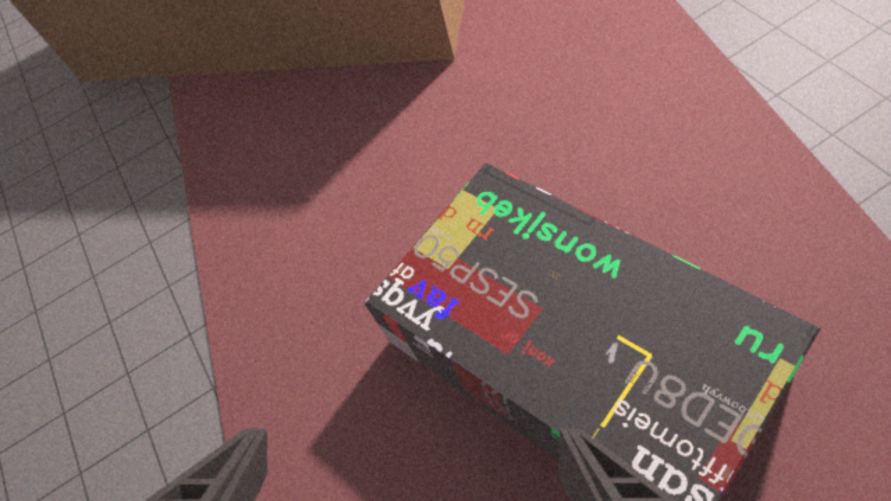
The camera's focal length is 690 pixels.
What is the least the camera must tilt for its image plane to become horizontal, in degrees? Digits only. 33
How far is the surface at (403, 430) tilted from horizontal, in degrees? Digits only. 0
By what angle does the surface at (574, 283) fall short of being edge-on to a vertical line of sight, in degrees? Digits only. 90
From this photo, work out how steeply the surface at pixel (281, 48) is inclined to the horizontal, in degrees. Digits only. 90
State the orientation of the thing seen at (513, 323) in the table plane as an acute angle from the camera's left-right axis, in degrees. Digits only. 39
